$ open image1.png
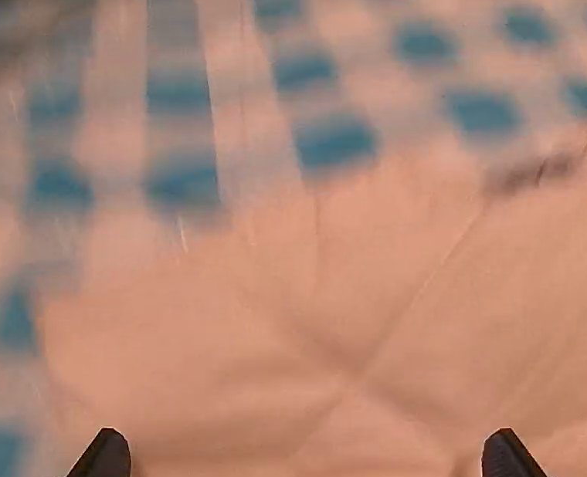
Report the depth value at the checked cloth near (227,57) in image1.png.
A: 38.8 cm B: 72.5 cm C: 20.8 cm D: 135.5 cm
A

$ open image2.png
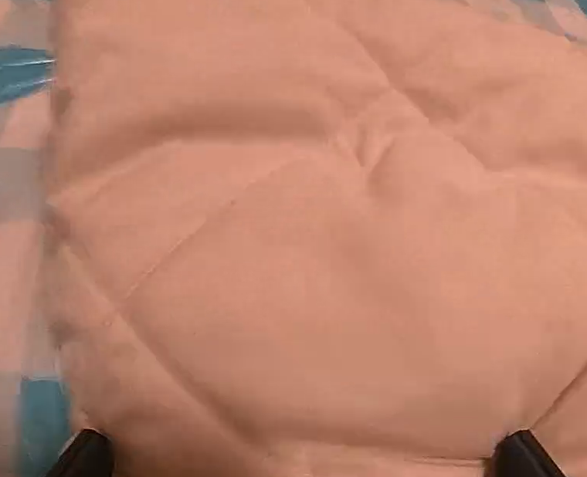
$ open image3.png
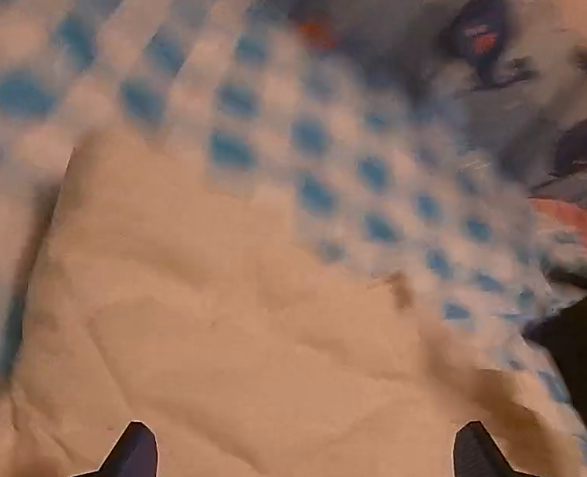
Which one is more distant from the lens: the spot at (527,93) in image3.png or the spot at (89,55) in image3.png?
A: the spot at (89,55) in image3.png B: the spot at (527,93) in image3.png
B

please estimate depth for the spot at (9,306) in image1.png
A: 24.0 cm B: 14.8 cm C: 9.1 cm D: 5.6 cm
A

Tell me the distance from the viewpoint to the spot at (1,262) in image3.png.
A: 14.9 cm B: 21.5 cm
B

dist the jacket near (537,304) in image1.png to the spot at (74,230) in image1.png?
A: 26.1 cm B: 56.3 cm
A

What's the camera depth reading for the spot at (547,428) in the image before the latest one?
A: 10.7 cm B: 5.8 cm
A

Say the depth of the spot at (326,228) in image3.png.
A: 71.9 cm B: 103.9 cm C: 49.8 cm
C

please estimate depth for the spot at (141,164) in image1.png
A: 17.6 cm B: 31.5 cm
B

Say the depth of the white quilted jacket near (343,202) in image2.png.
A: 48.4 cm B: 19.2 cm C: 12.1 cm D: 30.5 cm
C

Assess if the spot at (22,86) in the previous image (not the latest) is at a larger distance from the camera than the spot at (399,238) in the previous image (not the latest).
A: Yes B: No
A

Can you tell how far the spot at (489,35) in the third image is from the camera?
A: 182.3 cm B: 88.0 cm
B

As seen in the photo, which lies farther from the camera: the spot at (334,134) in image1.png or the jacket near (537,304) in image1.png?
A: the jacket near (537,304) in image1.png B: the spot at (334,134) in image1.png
B

